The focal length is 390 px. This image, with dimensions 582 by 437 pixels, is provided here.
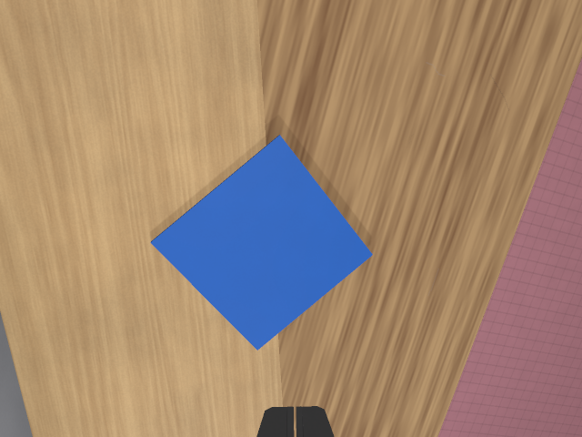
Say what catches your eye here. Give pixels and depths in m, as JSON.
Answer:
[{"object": "tile", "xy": [264, 244], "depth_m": 0.185}]

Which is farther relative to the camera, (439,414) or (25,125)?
(439,414)

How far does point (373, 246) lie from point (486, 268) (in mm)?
70

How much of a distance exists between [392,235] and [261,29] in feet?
0.381

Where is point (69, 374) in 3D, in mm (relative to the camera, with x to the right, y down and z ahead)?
(-105, 74, 184)

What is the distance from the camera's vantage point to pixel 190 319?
0.619 ft

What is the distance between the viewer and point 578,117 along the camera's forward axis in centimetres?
113.3

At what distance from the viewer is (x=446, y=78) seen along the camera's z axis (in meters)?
0.187

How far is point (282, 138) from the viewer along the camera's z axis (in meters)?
0.175

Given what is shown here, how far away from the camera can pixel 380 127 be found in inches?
7.35

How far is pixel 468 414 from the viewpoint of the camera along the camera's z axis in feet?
4.301

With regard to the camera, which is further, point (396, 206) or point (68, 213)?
point (396, 206)

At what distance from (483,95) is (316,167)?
91 millimetres

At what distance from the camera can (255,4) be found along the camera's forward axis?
0.163 meters

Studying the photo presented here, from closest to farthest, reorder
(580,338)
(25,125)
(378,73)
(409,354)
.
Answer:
(25,125)
(378,73)
(409,354)
(580,338)

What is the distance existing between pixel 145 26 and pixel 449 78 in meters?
0.139

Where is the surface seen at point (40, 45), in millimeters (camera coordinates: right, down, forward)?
(-98, -68, 152)

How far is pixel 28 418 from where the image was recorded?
0.185 m
